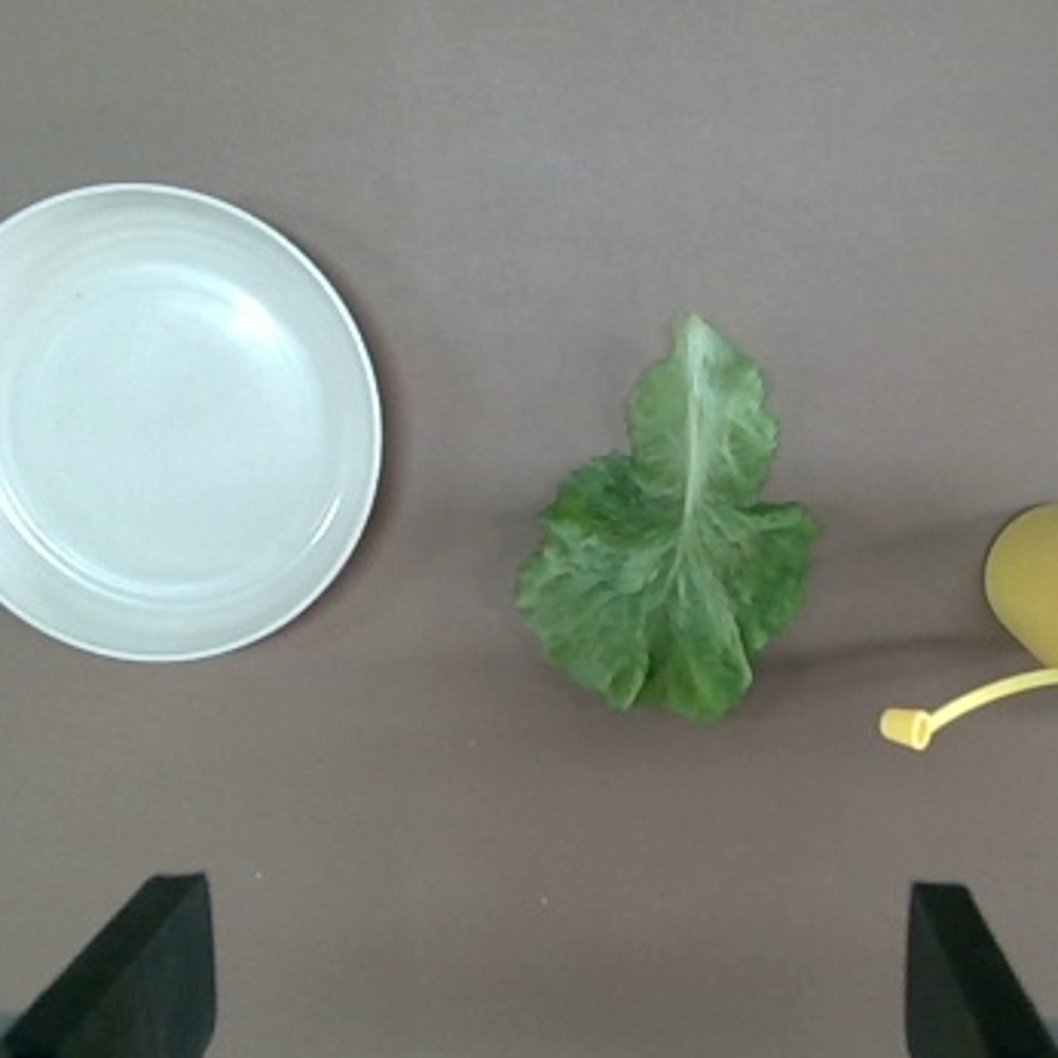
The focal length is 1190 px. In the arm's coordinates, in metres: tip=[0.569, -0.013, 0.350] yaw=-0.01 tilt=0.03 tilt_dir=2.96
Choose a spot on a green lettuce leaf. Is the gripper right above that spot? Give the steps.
Green lettuce leaf: at (658, 582)
Going straight down, the gripper lands at: (636, 535)
Offset right in the picture ~ 0.009 m
Offset up in the picture ~ -0.020 m
Picture right, in the arm's axes = (cos(yaw), sin(yaw)) = (cos(-0.01), sin(-0.01)) = (1.000, -0.010)
Picture up, in the arm's axes = (-sin(yaw), cos(yaw)) = (0.010, 1.000)
Move = offset right * picture right + offset up * picture up = 0.009 * (1.000, -0.010) + (-0.020) * (0.010, 1.000) = (0.009, -0.020) m
New position = tip + move = (0.569, -0.013) + (0.009, -0.020) = (0.578, -0.033) m
Length of the move = sqrt(0.009**2 + (-0.020)**2) = 0.022 m
Lined up (within 0.02 m)? 0.022 >= 0.02, so no
